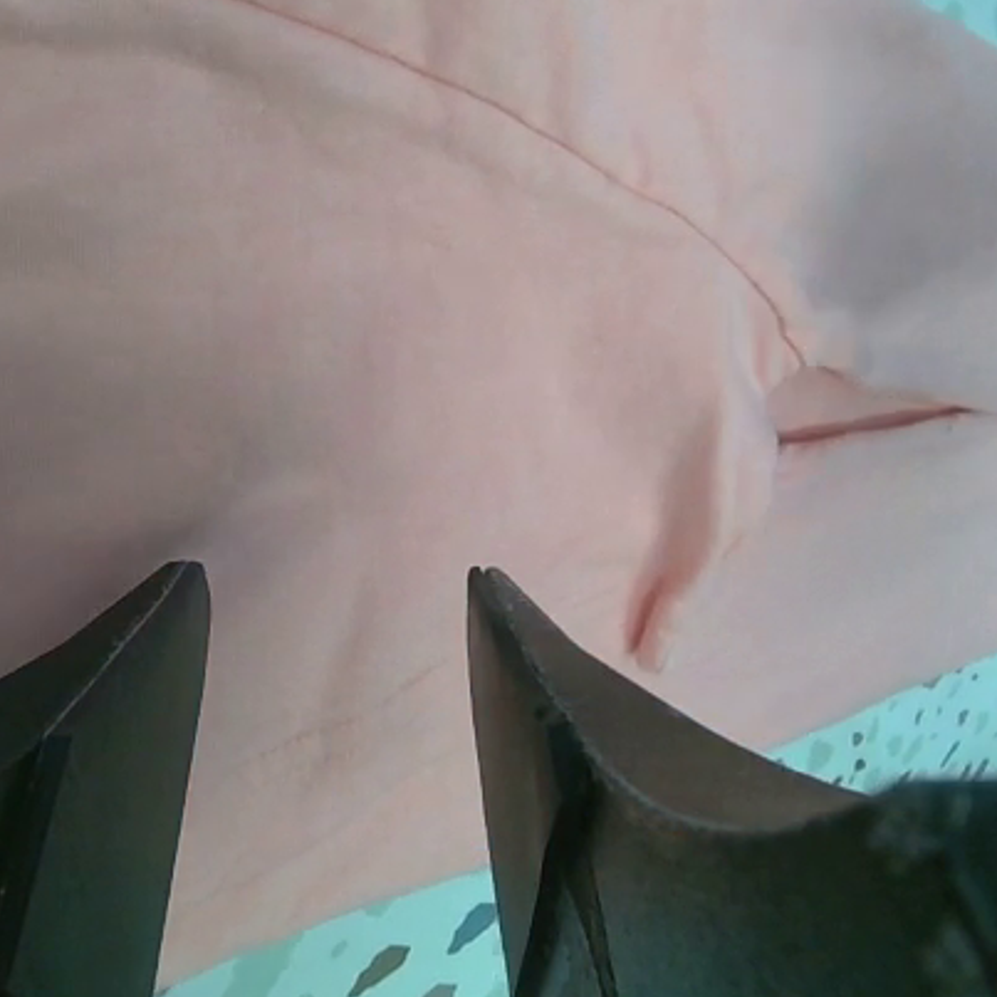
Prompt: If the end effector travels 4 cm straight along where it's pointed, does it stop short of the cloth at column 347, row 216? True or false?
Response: true

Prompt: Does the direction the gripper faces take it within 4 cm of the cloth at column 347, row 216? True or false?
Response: true

